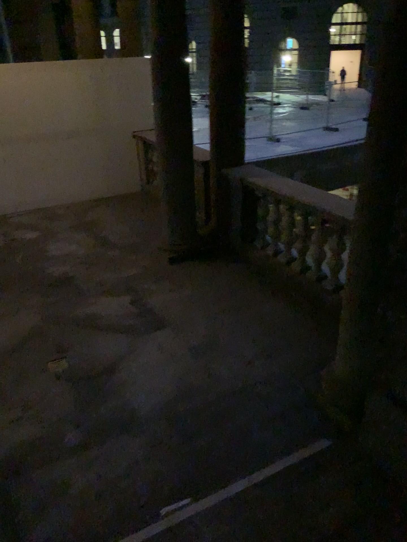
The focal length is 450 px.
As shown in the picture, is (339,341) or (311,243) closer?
(339,341)

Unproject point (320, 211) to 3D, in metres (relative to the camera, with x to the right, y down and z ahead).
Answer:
(1.03, -0.47, 3.94)

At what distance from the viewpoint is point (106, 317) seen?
4223mm

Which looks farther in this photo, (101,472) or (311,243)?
(311,243)

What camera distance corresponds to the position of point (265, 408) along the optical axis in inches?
122

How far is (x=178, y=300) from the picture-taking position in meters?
4.44

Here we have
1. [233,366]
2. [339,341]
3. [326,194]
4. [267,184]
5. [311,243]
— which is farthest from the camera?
[267,184]

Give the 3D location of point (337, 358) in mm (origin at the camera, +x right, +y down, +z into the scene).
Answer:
(895, 618, 2992)

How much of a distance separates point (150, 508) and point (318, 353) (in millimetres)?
1808

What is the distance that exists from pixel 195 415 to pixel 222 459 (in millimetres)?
419

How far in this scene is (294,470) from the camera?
2484 millimetres

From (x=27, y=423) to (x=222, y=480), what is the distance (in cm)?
138

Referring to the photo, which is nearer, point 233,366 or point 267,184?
point 233,366

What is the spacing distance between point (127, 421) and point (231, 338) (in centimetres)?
119

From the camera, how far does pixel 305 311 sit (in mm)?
4160

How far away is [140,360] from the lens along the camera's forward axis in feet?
11.9

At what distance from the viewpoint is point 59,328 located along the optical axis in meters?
4.08

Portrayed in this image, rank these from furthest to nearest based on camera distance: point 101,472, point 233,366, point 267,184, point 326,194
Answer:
1. point 267,184
2. point 326,194
3. point 233,366
4. point 101,472

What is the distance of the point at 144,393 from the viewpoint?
3.28 metres

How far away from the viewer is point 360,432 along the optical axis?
94.3 inches

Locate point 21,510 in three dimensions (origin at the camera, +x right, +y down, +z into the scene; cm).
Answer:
(-98, 133, 244)

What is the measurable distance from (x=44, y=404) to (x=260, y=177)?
2.97m

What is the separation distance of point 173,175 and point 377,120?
9.61 feet
